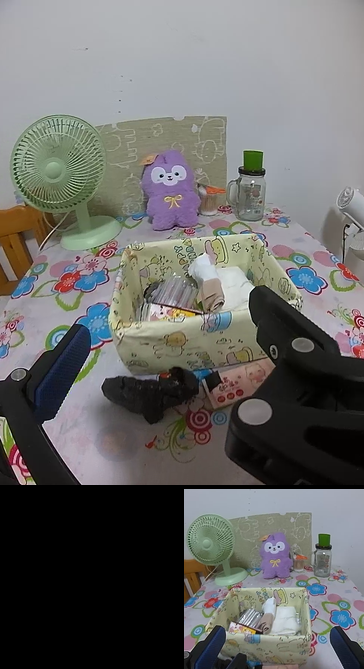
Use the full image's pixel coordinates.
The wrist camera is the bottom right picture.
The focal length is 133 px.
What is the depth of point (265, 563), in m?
0.568
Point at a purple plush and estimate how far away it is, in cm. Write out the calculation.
Pixel: (276, 556)
Opposite edges: (260, 556), (289, 554)
Span in pixels = √((289 − 260)² + (556 − 554)²) = 29 px
Real span ≈ 12.8 cm
Depth = focal length × real span ÷ span in pixels = 133 × 12.8 ÷ 29 = 58.7 cm
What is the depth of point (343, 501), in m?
0.492
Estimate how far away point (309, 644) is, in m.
0.203
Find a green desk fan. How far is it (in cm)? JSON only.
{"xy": [211, 545], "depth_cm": 43.1}
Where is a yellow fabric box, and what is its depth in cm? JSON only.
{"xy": [270, 647], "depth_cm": 21.0}
